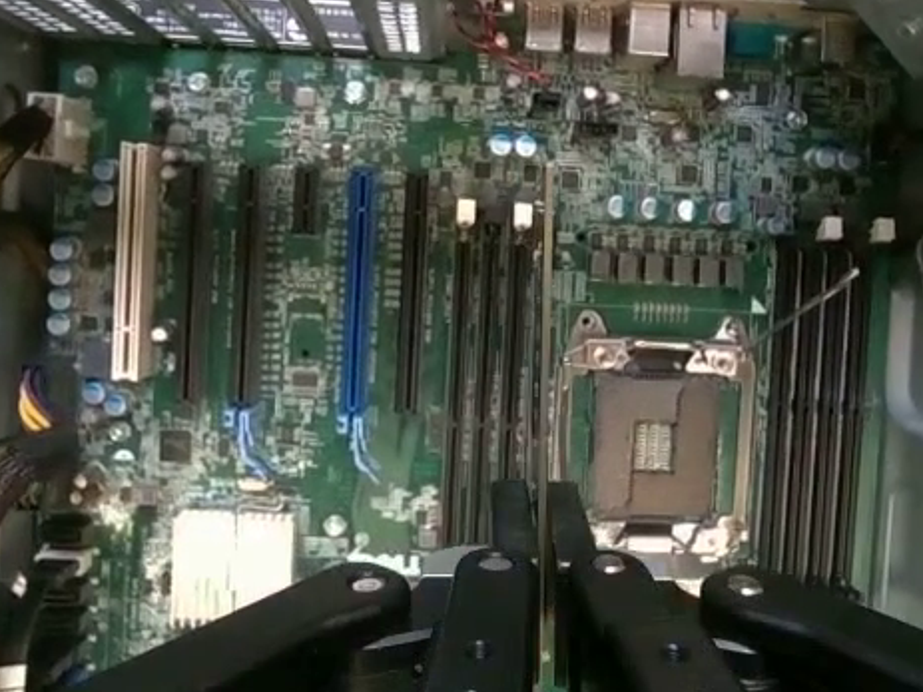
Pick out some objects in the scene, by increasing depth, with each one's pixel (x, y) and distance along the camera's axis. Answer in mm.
1. black yellow cable bundle: [36, 415], 255 mm
2. white PCI slot: [134, 357], 279 mm
3. black RAM slot: [194, 182], 285 mm
4. blue PCIe slot: [361, 186], 288 mm
5. black RAM slot: [306, 220], 290 mm
6. black PCIe slot: [244, 381], 291 mm
7. black RAM slot: [415, 230], 294 mm
8. green motherboard: [306, 316], 297 mm
9. black RAM slot: [517, 302], 297 mm
10. black PCIe slot: [487, 346], 298 mm
11. black PCIe slot: [453, 475], 298 mm

